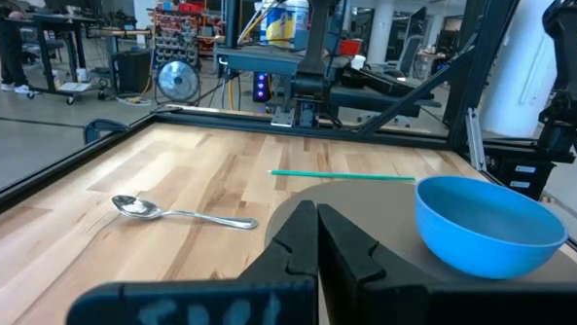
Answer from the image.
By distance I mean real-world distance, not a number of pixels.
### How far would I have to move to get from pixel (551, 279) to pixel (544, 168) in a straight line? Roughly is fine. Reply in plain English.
The segment joining pixel (551, 279) and pixel (544, 168) has a length of 56 cm.

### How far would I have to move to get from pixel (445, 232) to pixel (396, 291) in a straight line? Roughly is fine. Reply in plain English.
The segment joining pixel (445, 232) and pixel (396, 291) has a length of 30 cm.

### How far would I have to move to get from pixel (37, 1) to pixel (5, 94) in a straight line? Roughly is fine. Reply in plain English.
The segment joining pixel (37, 1) and pixel (5, 94) has a length of 100 cm.

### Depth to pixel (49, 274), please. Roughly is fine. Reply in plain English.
Pixel (49, 274) lies at roughly 26 cm from the camera.

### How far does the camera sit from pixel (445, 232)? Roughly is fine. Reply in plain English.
Pixel (445, 232) lies at roughly 31 cm from the camera.

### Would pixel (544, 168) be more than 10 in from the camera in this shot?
yes

